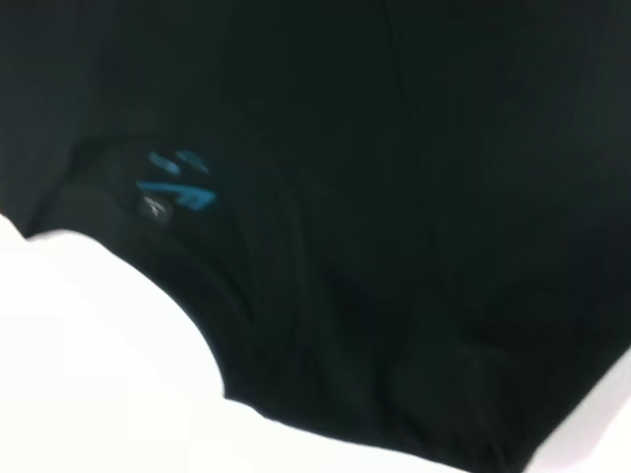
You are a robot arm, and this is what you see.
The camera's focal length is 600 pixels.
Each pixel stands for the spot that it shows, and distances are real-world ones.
* **est. distance point (x=477, y=67) to point (x=319, y=379):** 6 inches
* **the label at (x=196, y=199) depth from viewpoint:** 11 inches
* **d_depth(point (x=29, y=76), point (x=477, y=67)):** 4 inches
